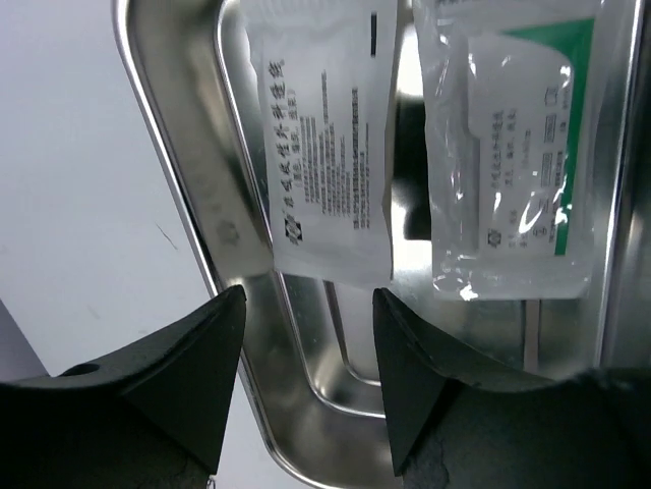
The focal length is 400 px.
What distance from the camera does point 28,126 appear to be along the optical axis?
0.213 m

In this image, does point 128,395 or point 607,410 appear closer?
point 607,410

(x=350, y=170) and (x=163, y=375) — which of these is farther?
(x=350, y=170)

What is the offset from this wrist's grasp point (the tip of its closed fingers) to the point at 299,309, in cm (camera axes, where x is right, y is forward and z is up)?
(-0.7, 5.7, -1.4)

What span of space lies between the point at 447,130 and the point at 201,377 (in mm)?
111

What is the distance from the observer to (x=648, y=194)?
13.1 centimetres

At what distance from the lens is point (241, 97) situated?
0.530 ft

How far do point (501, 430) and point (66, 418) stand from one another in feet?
0.175

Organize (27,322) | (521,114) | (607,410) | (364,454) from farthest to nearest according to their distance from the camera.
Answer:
1. (27,322)
2. (364,454)
3. (521,114)
4. (607,410)

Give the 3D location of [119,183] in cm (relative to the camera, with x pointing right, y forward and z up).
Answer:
(-10.8, 21.1, 3.5)

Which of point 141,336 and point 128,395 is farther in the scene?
point 141,336

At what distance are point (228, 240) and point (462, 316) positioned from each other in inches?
4.26

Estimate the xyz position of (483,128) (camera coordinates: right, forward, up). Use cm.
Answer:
(5.4, 13.5, 4.1)

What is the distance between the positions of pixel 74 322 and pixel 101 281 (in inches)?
2.33

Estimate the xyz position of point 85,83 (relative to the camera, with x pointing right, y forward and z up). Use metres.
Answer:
(-0.113, 0.188, 0.079)

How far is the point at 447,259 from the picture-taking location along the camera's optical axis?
16.3 centimetres

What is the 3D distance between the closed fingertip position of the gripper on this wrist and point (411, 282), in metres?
0.052

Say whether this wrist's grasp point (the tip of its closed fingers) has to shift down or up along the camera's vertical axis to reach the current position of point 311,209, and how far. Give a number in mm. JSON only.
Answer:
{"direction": "up", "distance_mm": 34}

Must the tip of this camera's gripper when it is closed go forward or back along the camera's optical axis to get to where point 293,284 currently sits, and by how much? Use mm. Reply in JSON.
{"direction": "forward", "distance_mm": 51}

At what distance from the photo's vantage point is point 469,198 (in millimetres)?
148

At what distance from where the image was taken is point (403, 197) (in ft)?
0.519

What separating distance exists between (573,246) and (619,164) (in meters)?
0.031

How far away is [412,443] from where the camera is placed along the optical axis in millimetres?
85

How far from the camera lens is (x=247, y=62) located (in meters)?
0.154

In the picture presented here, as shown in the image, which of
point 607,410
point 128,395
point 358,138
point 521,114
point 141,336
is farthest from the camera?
point 141,336

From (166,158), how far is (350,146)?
68 millimetres

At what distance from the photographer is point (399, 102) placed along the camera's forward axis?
0.142 m
